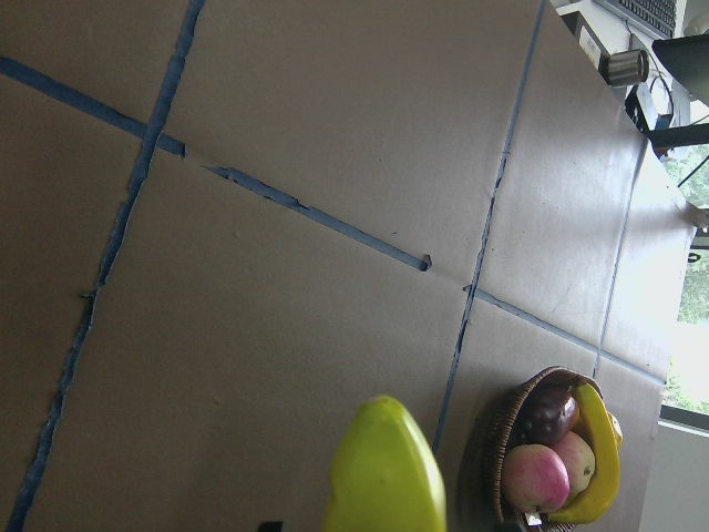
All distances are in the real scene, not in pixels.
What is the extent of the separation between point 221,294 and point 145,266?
0.194ft

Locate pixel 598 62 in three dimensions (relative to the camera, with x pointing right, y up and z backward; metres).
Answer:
(0.406, 0.344, -0.856)

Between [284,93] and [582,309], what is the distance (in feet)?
1.988

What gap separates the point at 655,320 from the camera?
41.08 inches

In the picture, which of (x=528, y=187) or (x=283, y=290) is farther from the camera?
(x=528, y=187)

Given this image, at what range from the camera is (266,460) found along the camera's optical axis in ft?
1.373

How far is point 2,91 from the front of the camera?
0.281 meters

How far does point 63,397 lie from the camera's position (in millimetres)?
313

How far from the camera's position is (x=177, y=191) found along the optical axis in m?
0.352

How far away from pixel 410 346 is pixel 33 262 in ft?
1.137

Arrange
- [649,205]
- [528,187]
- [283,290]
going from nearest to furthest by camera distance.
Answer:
1. [283,290]
2. [528,187]
3. [649,205]

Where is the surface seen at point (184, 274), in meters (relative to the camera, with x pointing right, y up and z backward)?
(-0.119, -0.004, -0.359)

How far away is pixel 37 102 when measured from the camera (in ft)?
0.958

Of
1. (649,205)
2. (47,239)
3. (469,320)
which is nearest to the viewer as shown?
(47,239)

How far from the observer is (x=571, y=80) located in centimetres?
72.4

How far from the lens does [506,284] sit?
648mm

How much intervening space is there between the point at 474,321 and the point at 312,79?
335 mm

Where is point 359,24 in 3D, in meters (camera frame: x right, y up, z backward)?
(0.004, 0.214, -0.452)

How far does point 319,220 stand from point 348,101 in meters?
0.108

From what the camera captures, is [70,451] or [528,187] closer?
[70,451]

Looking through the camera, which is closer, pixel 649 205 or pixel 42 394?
pixel 42 394

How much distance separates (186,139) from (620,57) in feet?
2.659

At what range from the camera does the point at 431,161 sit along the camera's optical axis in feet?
1.745
